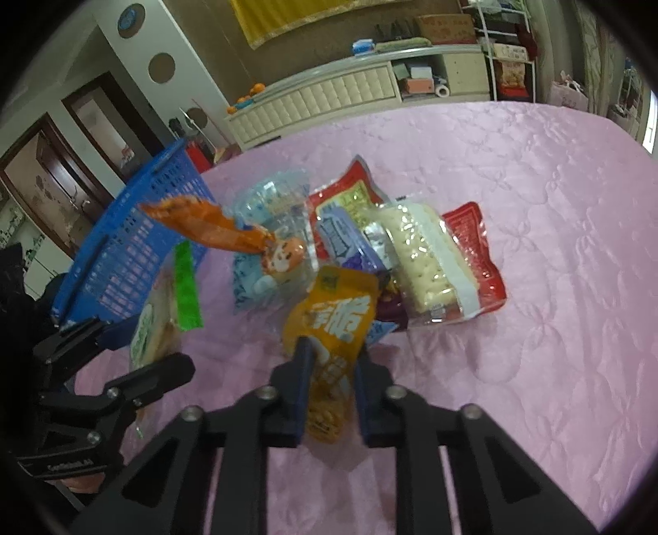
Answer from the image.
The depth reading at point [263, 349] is 19 centimetres.
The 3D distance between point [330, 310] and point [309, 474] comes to 11 centimetres.
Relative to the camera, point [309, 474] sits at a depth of 12 centimetres.
